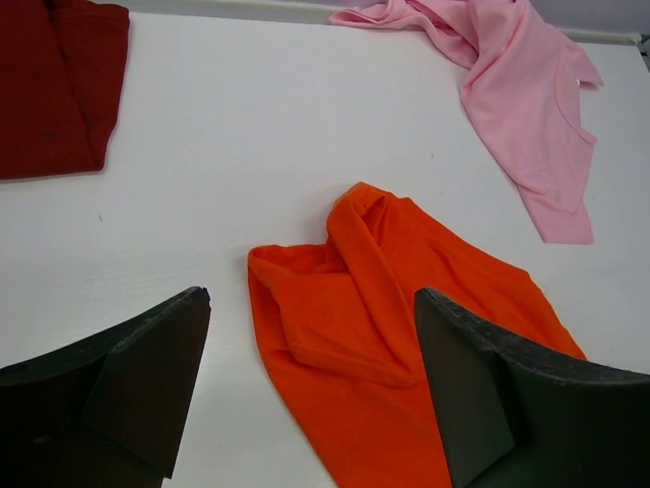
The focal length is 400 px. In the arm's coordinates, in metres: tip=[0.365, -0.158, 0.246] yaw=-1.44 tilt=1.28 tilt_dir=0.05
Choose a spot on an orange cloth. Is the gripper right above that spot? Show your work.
Orange cloth: at (332, 302)
Spot straight below the gripper: (257, 359)
Gap right in the image ≈ 0.062 m
Gap up in the image ≈ 0.049 m
Image right, in the arm's axes = (cos(yaw), sin(yaw)) = (cos(-1.44), sin(-1.44)) = (0.130, -0.991)
Image up, in the arm's axes = (-sin(yaw), cos(yaw)) = (0.991, 0.130)
Move = gap right × image right + gap up × image up = 0.062 × (0.130, -0.991) + 0.049 × (0.991, 0.130) = (0.057, -0.055) m
Target = tip + move = (0.365, -0.158) + (0.057, -0.055) = (0.422, -0.213) m
Length of the move = √(0.057² + (-0.055)²) = 0.079 m
Lined up (within 0.02 m)? 0.079 ≥ 0.02, so no
